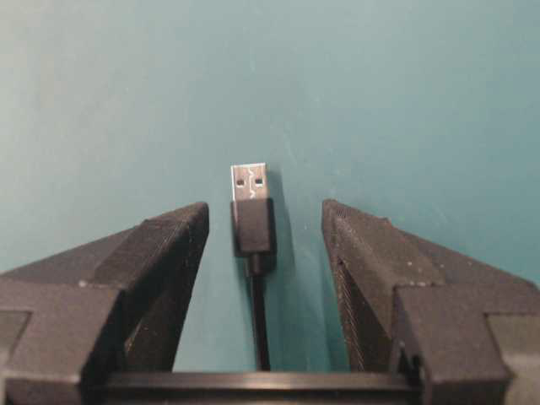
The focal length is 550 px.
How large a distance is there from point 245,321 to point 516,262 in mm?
78

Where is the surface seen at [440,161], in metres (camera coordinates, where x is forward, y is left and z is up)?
(0.165, -0.052, 0.015)

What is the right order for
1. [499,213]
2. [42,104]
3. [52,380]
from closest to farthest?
[52,380]
[499,213]
[42,104]

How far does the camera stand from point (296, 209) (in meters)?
0.169

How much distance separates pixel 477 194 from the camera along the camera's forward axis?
6.29 inches

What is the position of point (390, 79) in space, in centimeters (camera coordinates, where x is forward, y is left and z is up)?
(17.7, -4.0, 4.2)

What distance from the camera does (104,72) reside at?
0.202m

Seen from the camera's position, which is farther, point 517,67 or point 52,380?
point 517,67

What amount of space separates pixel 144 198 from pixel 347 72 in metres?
0.079

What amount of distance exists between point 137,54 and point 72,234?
71 millimetres

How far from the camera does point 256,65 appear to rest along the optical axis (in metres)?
0.190

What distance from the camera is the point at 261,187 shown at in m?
0.168

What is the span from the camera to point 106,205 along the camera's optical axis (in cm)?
18.3

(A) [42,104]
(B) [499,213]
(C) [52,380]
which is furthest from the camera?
(A) [42,104]

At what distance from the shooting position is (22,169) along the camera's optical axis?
0.196 metres

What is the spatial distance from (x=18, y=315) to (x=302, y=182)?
0.353ft

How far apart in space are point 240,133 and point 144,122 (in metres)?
0.035

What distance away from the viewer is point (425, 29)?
0.594 ft

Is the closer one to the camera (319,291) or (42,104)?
(319,291)

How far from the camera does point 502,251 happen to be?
0.153m

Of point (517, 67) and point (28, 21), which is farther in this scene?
point (28, 21)

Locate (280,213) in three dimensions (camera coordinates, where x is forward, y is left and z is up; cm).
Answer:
(17.0, -0.4, -0.1)

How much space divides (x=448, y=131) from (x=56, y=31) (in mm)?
152
